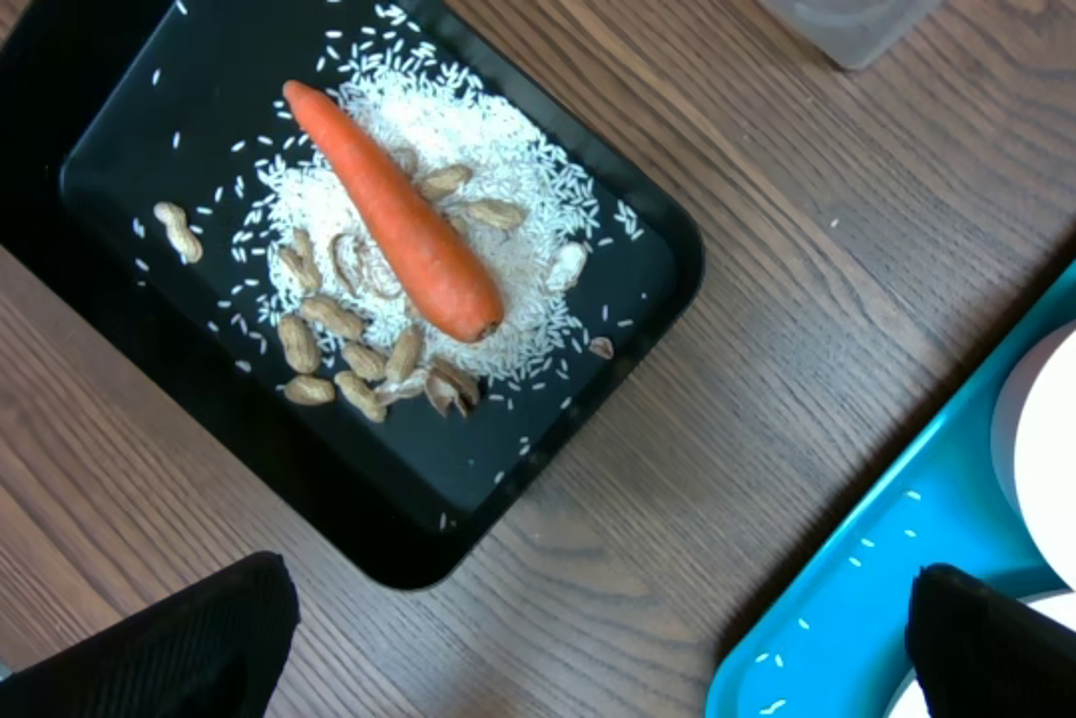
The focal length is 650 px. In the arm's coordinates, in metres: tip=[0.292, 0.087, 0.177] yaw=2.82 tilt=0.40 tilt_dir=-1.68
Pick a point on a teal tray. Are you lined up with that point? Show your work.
Teal tray: pixel (815, 665)
Spot straight below the gripper: (639, 412)
Offset right in the picture ~ 0.077 m
Offset up in the picture ~ -0.107 m
Picture right, in the arm's axes = (cos(yaw), sin(yaw)) = (cos(2.82), sin(2.82)) = (-0.949, 0.316)
Picture up, in the arm's axes = (-sin(yaw), cos(yaw)) = (-0.316, -0.949)
Move = offset right * picture right + offset up * picture up = 0.077 * (-0.949, 0.316) + (-0.107) * (-0.316, -0.949) = (-0.039, 0.126) m
Goal = tip + move = (0.292, 0.087) + (-0.039, 0.126) = (0.253, 0.213) m
Distance to move = sqrt((-0.039)**2 + 0.126**2) = 0.132 m
Lined up (within 0.02 m)? 0.132 >= 0.02, so no
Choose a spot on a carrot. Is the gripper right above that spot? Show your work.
Carrot: pixel (449, 286)
Spot straight below the gripper: (639, 412)
Offset right in the picture ~ -0.070 m
Offset up in the picture ~ 0.052 m
Picture right, in the arm's axes = (cos(yaw), sin(yaw)) = (cos(2.82), sin(2.82)) = (-0.949, 0.316)
Picture up, in the arm's axes = (-sin(yaw), cos(yaw)) = (-0.316, -0.949)
Move = offset right * picture right + offset up * picture up = -0.070 * (-0.949, 0.316) + 0.052 * (-0.316, -0.949) = (0.050, -0.071) m
Goal = tip + move = (0.292, 0.087) + (0.050, -0.071) = (0.342, 0.016) m
Distance to move = sqrt(0.050**2 + (-0.071)**2) = 0.087 m
Lined up (within 0.02 m)? 0.087 >= 0.02, so no
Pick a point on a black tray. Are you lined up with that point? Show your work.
Black tray: pixel (72, 122)
Spot straight below the gripper: (639, 412)
Offset right in the picture ~ -0.256 m
Offset up in the picture ~ 0.127 m
Picture right, in the arm's axes = (cos(yaw), sin(yaw)) = (cos(2.82), sin(2.82)) = (-0.949, 0.316)
Picture up, in the arm's axes = (-sin(yaw), cos(yaw)) = (-0.316, -0.949)
Move = offset right * picture right + offset up * picture up = -0.256 * (-0.949, 0.316) + 0.127 * (-0.316, -0.949) = (0.203, -0.201) m
Goal = tip + move = (0.292, 0.087) + (0.203, -0.201) = (0.495, -0.114) m
Distance to move = sqrt(0.203**2 + (-0.201)**2) = 0.286 m
Lined up (within 0.02 m)? 0.286 >= 0.02, so no
